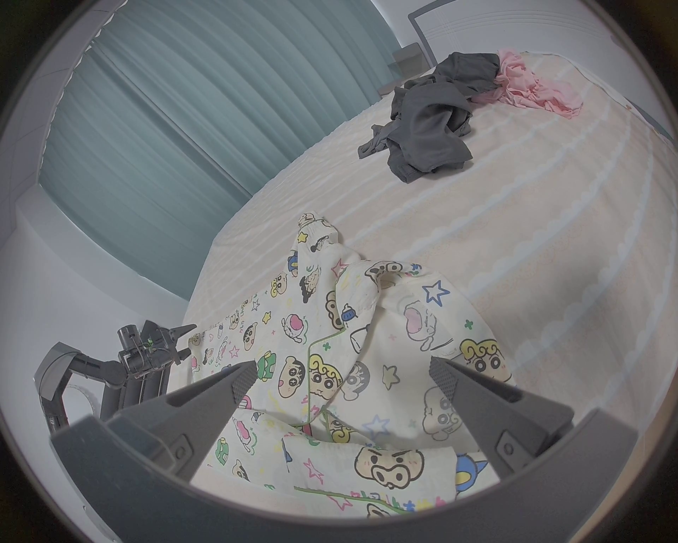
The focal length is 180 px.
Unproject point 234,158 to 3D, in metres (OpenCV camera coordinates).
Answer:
(-0.787, -0.854, 1.134)

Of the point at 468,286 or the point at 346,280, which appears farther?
the point at 346,280

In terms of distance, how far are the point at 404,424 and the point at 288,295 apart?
0.815ft

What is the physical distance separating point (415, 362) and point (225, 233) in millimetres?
1199

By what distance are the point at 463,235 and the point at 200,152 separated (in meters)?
1.67

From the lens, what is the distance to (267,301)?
13.09 inches

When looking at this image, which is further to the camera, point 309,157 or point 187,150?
point 187,150

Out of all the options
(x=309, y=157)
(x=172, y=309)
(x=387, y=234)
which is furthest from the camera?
(x=172, y=309)

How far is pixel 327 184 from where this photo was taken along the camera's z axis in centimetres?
47.6

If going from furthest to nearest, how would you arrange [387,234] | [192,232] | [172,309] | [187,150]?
1. [172,309]
2. [192,232]
3. [187,150]
4. [387,234]

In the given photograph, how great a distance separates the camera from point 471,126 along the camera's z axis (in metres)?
0.27

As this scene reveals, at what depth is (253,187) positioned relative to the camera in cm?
133.1

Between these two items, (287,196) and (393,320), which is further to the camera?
(287,196)

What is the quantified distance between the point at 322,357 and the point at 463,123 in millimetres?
439

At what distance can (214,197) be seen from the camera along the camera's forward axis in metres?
1.29

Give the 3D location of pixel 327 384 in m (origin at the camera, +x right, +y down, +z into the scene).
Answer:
(-0.011, 0.113, 0.165)

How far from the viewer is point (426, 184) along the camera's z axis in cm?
25.5

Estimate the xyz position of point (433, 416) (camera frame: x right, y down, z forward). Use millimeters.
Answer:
(76, 117, 113)

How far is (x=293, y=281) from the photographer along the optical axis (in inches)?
12.34

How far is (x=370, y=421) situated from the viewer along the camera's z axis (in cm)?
13.6

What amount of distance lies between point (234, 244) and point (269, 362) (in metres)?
0.62

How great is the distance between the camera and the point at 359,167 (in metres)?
0.42

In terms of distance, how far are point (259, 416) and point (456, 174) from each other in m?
0.43
